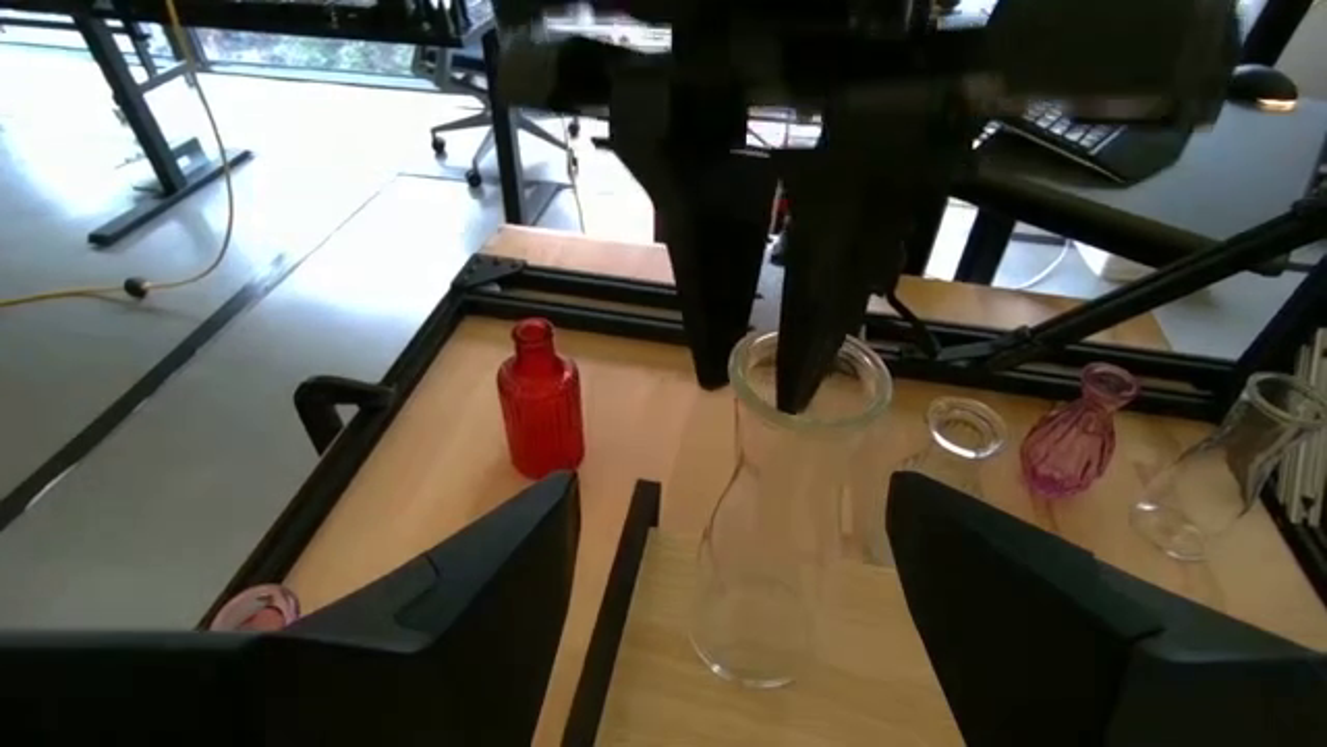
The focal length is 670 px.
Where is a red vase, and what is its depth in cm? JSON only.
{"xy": [535, 374], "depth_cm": 47.7}
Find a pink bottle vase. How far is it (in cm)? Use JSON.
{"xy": [1066, 453], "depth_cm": 50.6}
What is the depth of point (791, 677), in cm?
27.0
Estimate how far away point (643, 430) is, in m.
0.571
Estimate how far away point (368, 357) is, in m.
1.872
